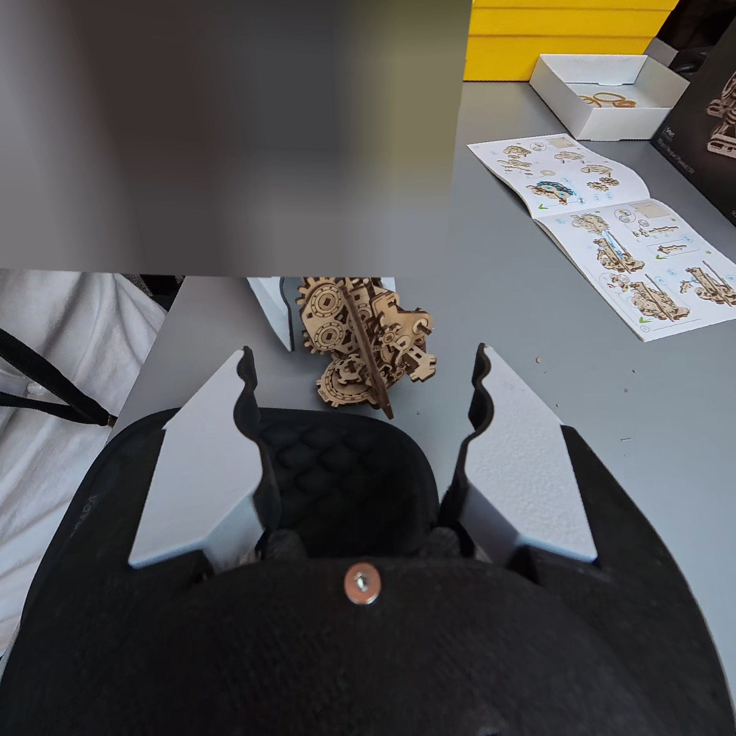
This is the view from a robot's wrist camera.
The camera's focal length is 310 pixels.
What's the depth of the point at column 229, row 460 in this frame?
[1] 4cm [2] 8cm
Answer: 2
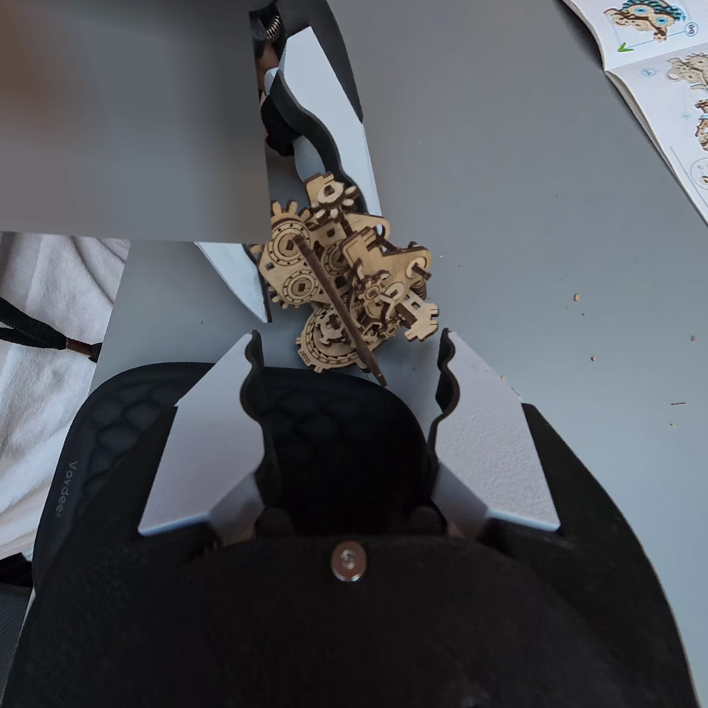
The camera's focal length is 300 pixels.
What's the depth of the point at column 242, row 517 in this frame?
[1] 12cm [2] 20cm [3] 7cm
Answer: 3
